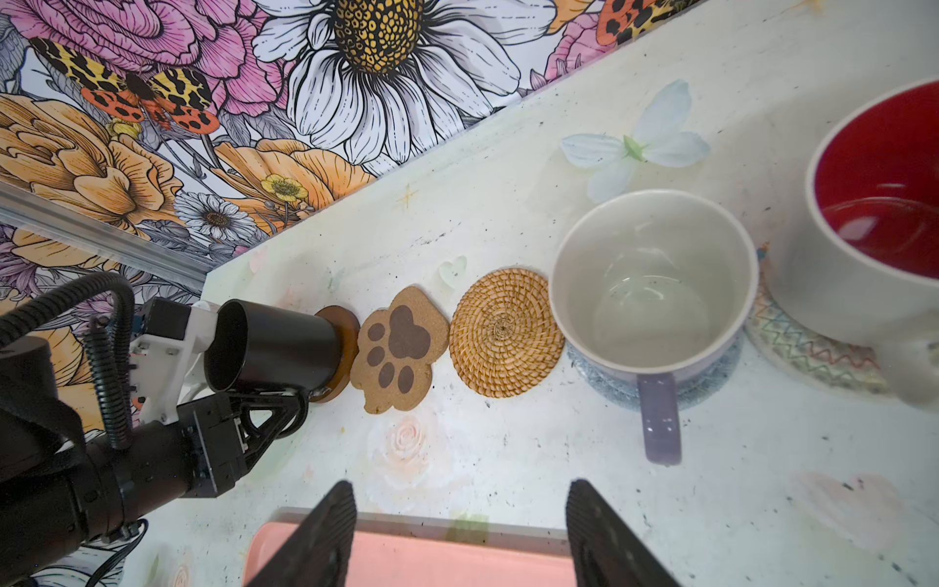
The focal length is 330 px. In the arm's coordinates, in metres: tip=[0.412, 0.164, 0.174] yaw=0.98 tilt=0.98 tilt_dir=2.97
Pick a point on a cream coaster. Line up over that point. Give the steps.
Cream coaster: pixel (814, 355)
Spot straight below the gripper: (582, 472)
Error right in the image ≈ 0.132 m
Error up in the image ≈ 0.056 m
Image right, in the arm's axes = (cos(yaw), sin(yaw)) = (cos(0.98), sin(0.98)) = (0.557, 0.830)
Image up, in the arm's axes = (-sin(yaw), cos(yaw)) = (-0.830, 0.557)
Move = error right × image right + error up × image up = 0.132 × (0.557, 0.830) + 0.056 × (-0.830, 0.557) = (0.027, 0.141) m
New position = tip + move = (0.412, 0.164) + (0.027, 0.141) = (0.439, 0.305) m
Length of the move = √(0.027² + 0.141²) = 0.144 m
Lined up to begin with (within 0.02 m)? 0.144 ≥ 0.02, so no
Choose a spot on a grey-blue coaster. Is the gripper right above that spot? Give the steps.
Grey-blue coaster: pixel (711, 388)
Spot straight below the gripper: (582, 472)
Error right in the image ≈ 0.084 m
Error up in the image ≈ 0.044 m
Image right, in the arm's axes = (cos(yaw), sin(yaw)) = (cos(0.98), sin(0.98)) = (0.557, 0.830)
Image up, in the arm's axes = (-sin(yaw), cos(yaw)) = (-0.830, 0.557)
Move = error right × image right + error up × image up = 0.084 × (0.557, 0.830) + 0.044 × (-0.830, 0.557) = (0.010, 0.094) m
New position = tip + move = (0.412, 0.164) + (0.010, 0.094) = (0.422, 0.258) m
Length of the move = √(0.010² + 0.094²) = 0.095 m
Lined up (within 0.02 m)? 0.095 ≥ 0.02, so no
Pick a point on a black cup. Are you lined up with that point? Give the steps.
Black cup: pixel (275, 346)
Spot straight below the gripper: (582, 472)
Error right in the image ≈ -0.241 m
Error up in the image ≈ 0.099 m
Image right, in the arm's axes = (cos(yaw), sin(yaw)) = (cos(0.98), sin(0.98)) = (0.557, 0.830)
Image up, in the arm's axes = (-sin(yaw), cos(yaw)) = (-0.830, 0.557)
Move = error right × image right + error up × image up = -0.241 × (0.557, 0.830) + 0.099 × (-0.830, 0.557) = (-0.216, -0.145) m
New position = tip + move = (0.412, 0.164) + (-0.216, -0.145) = (0.196, 0.019) m
Length of the move = √((-0.216)² + (-0.145)²) = 0.260 m
Lined up (within 0.02 m)? 0.260 ≥ 0.02, so no
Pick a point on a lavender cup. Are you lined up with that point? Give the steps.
Lavender cup: pixel (653, 285)
Spot straight below the gripper: (582, 472)
Error right in the image ≈ 0.066 m
Error up in the image ≈ 0.110 m
Image right, in the arm's axes = (cos(yaw), sin(yaw)) = (cos(0.98), sin(0.98)) = (0.557, 0.830)
Image up, in the arm's axes = (-sin(yaw), cos(yaw)) = (-0.830, 0.557)
Move = error right × image right + error up × image up = 0.066 × (0.557, 0.830) + 0.110 × (-0.830, 0.557) = (-0.055, 0.116) m
New position = tip + move = (0.412, 0.164) + (-0.055, 0.116) = (0.357, 0.280) m
Length of the move = √((-0.055)² + 0.116²) = 0.128 m
Lined up (within 0.02 m)? 0.128 ≥ 0.02, so no
